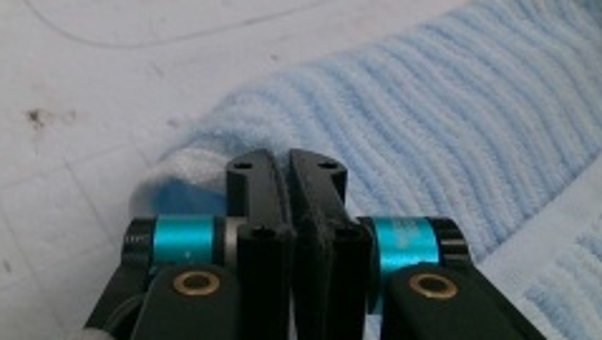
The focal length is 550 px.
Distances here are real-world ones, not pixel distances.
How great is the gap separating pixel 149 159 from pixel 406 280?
3.59 inches

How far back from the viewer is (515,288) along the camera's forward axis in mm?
169

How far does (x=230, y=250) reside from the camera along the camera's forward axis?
82mm

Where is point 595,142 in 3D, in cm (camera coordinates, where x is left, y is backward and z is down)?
(-11.3, -22.9, -1.1)

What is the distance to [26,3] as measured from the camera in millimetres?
161

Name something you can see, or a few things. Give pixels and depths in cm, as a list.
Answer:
- towel [472, 96]: 21.1 cm

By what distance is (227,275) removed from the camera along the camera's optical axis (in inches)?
2.83

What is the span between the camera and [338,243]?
0.261 ft

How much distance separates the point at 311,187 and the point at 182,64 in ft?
0.313

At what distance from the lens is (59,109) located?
0.143 meters

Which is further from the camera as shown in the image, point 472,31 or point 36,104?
point 472,31

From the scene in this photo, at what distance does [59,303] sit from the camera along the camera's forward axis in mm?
113

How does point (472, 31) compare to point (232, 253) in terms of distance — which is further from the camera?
point (472, 31)

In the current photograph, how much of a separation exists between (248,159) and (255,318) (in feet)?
0.126

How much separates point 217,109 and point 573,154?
0.139 meters

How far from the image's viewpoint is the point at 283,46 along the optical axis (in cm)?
19.9

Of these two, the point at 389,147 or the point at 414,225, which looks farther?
the point at 389,147

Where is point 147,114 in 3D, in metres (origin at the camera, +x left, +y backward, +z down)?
(0.045, -0.154, -0.016)
